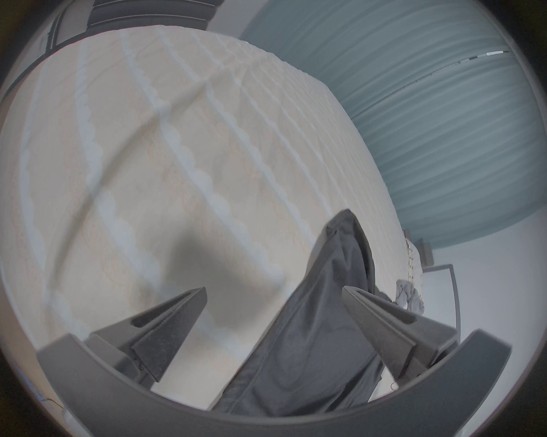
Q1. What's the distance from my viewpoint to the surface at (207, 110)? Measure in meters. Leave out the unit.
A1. 0.141

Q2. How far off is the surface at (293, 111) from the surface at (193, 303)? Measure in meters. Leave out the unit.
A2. 0.364

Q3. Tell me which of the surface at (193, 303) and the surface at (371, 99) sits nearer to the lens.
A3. surface at (193, 303)

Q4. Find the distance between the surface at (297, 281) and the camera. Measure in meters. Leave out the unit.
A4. 0.159

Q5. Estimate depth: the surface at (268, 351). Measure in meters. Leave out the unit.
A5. 0.103

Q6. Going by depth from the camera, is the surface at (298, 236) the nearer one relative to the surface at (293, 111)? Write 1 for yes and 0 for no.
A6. 1

